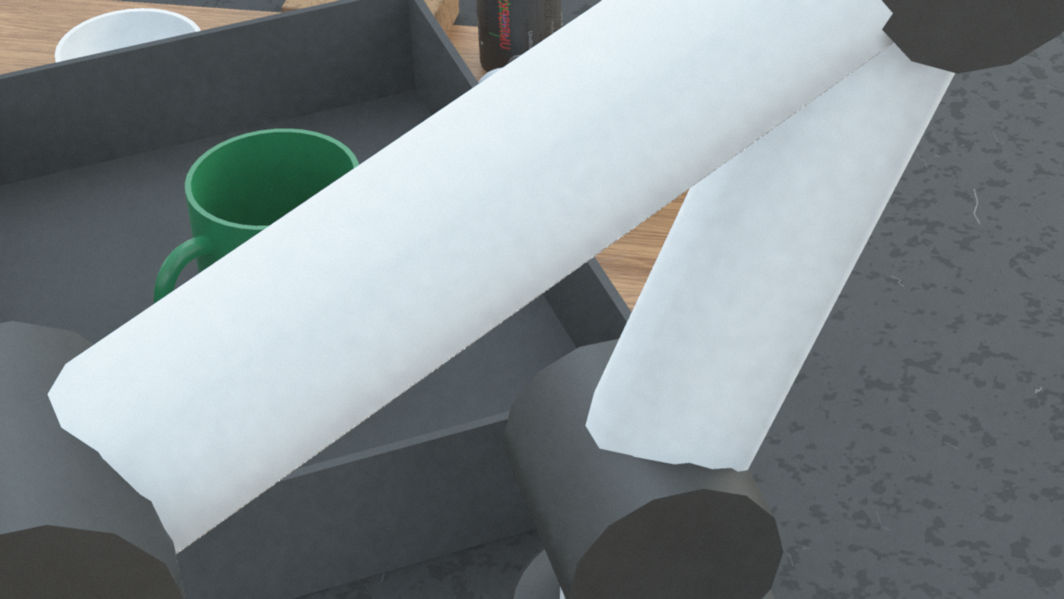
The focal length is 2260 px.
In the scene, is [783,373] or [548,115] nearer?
[548,115]

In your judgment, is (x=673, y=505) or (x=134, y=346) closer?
(x=134, y=346)

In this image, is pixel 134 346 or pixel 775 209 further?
pixel 775 209

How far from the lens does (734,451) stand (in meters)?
0.924

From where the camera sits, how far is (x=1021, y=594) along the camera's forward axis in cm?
106.1

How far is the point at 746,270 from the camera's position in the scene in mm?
876

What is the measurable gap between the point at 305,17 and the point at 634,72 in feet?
2.060

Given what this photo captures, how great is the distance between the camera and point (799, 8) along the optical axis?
775mm

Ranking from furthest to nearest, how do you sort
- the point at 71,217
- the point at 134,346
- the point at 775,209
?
the point at 71,217 > the point at 775,209 > the point at 134,346

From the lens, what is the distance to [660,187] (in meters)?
0.772

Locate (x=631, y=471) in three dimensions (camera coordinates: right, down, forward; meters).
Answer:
(0.041, 0.070, 0.919)

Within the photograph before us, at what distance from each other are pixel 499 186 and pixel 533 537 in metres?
0.391

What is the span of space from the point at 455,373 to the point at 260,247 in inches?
18.14

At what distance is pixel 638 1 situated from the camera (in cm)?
77.6

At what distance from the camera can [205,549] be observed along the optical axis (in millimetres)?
1037

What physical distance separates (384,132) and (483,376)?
0.796 ft

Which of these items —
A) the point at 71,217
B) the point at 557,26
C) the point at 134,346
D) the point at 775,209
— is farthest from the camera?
the point at 557,26

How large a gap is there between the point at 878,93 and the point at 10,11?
84.1 centimetres

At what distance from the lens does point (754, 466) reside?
1.137m

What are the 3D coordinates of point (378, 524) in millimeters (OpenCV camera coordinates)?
(-73, 106, 1066)

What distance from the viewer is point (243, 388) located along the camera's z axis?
2.355 ft

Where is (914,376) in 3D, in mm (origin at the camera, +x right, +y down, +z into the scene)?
(201, 41, 1187)

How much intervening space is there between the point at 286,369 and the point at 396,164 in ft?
0.264
